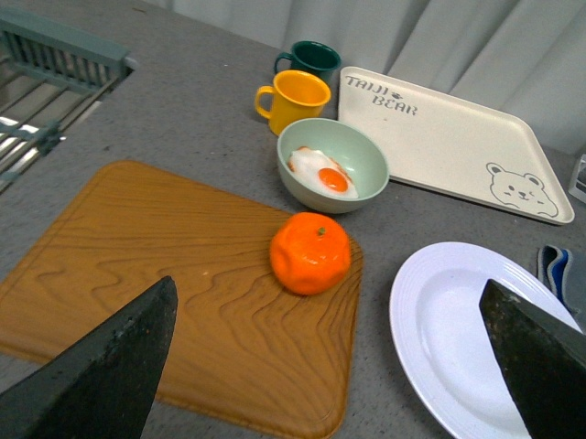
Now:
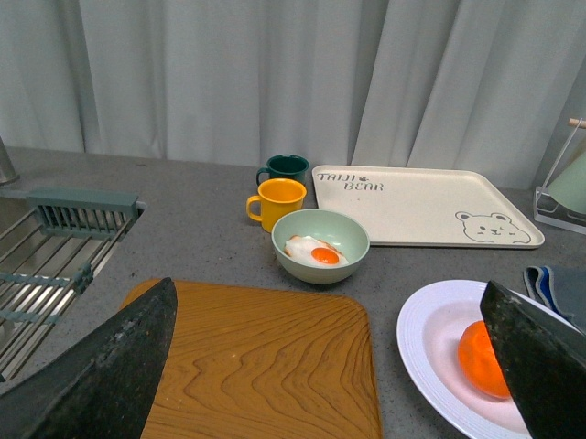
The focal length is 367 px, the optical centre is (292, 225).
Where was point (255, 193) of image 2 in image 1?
[270, 83]
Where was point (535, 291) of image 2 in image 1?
[545, 273]
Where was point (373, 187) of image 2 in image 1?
[405, 109]
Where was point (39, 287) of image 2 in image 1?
[2, 134]
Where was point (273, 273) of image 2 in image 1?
[269, 185]
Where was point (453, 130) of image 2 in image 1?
[520, 63]
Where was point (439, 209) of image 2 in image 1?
[471, 154]
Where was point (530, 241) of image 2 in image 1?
[557, 216]
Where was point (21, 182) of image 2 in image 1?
out of view
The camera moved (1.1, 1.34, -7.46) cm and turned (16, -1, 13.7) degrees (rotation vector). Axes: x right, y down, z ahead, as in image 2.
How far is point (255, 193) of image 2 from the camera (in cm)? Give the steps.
In image 1: (270, 83)
Lens distortion: small
With the camera's turn undone = (270, 83) rotated by (-16, 1, -13.7) degrees = (258, 199)
Shift in y = 199 − 193 = 6 px, too small to triangulate
Depth ≈ 70.5 cm
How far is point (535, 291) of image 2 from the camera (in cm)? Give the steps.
In image 1: (545, 273)
Lens distortion: small
With the camera's turn undone = (545, 273) rotated by (-16, 1, -13.7) degrees = (586, 315)
Shift in x = 586 − 535 = 51 px
Pixels from centre = 586 − 292 = 294 px
Depth = (focal length × move right − pixels from centre × move ahead) ÷ shift = (367 × 1.1 − 294 × (-7.46)) ÷ 51 = (403.7 − (-2193.24)) ÷ 51 = 2596.94 ÷ 51 = 50.9 cm
